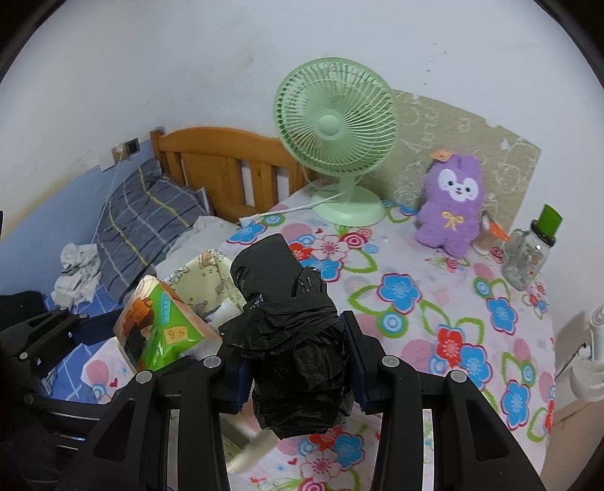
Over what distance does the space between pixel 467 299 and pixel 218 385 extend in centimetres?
41.6

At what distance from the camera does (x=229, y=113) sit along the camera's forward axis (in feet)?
2.176

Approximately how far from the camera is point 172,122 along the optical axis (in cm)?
84.8

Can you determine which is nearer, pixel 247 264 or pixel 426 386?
pixel 426 386

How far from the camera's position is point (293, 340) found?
0.088 m

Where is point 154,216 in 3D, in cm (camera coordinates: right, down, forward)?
(-57.4, -16.4, 77.7)

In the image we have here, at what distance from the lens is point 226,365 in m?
0.077

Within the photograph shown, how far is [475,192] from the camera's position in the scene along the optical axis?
14.11 inches

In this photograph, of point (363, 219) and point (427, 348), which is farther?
point (363, 219)

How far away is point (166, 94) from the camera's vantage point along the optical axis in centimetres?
75.6

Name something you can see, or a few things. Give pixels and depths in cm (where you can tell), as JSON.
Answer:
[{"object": "box", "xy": [200, 280], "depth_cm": 26.9}, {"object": "purple plush toy", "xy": [451, 212], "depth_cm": 37.6}, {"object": "green desk fan", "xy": [336, 125], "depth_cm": 30.8}, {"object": "floral tablecloth", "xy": [434, 325], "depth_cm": 29.7}, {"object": "green cap", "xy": [550, 221]}]

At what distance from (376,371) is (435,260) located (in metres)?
0.405

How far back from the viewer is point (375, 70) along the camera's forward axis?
0.379m

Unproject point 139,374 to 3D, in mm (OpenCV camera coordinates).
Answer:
(-60, 43, 63)

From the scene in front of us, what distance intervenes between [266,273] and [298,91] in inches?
13.07

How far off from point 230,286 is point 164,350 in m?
0.173

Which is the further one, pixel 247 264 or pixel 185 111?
pixel 185 111

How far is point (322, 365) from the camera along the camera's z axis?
86mm
